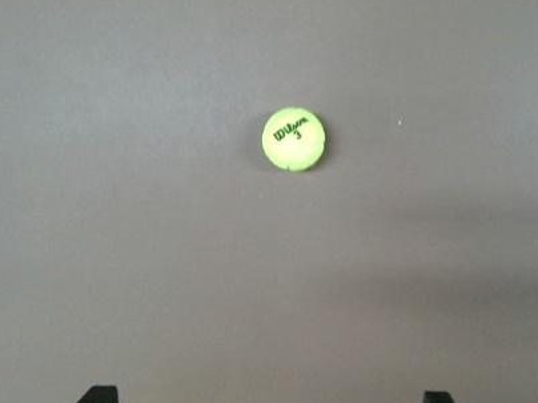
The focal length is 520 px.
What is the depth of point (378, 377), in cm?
64.2
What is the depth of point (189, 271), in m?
0.633
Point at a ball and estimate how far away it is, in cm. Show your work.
Location: (294, 136)
Endpoints: (293, 108), (293, 170)
Size in pixels = 170 − 108 = 62 px
True size ≈ 6.6 cm
Distance = focal length × true size ÷ size in pixels = 520 × 6.6 ÷ 62 = 55.4 cm
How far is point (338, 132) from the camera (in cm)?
60.0
